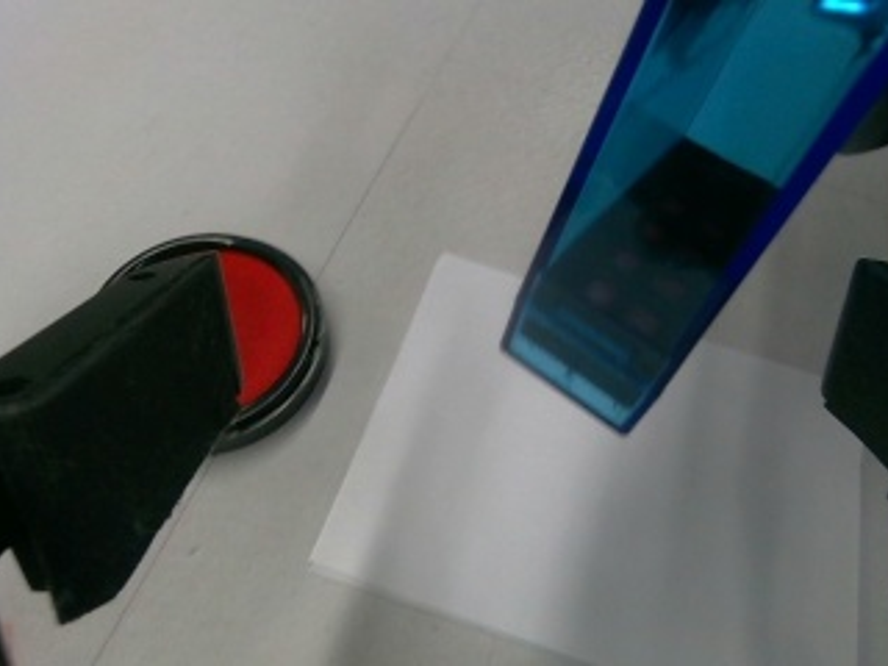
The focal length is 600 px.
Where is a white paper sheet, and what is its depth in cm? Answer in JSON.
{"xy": [653, 548], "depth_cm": 17.2}
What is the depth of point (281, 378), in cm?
17.2
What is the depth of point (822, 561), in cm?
17.4
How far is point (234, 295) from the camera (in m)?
0.18
